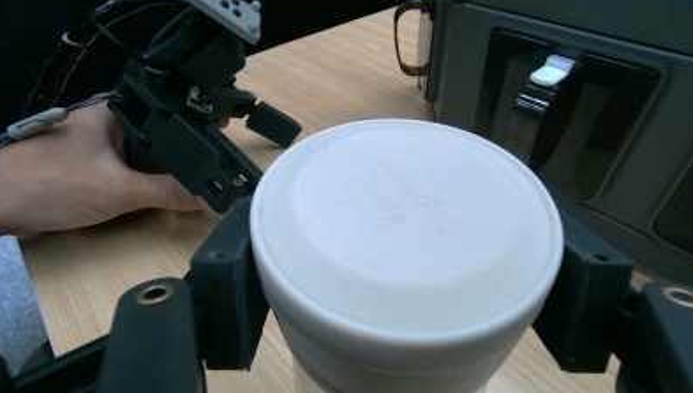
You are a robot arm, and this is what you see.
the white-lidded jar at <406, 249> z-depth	2.6 inches
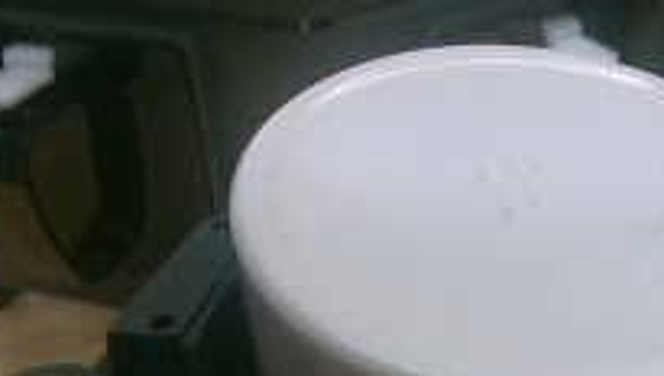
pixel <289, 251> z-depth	2.6 inches
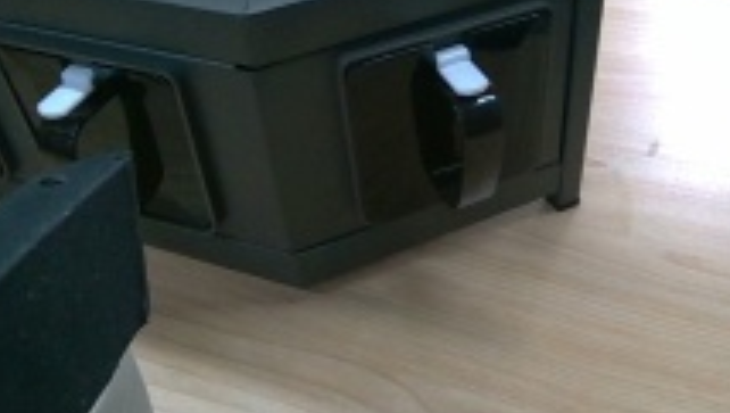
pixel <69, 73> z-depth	8.8 inches
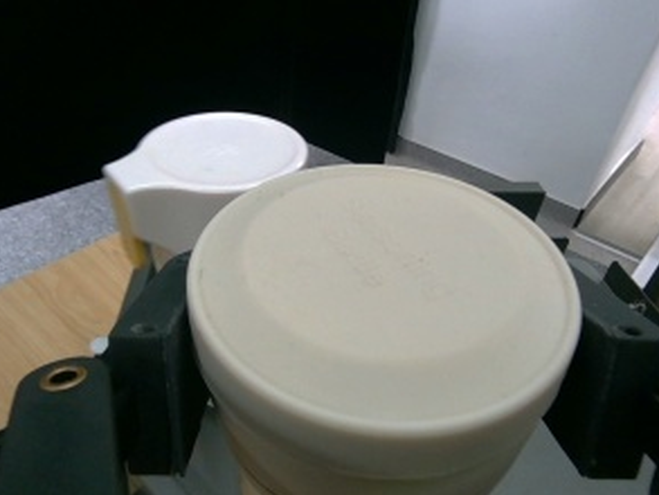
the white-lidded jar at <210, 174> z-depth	6.1 inches
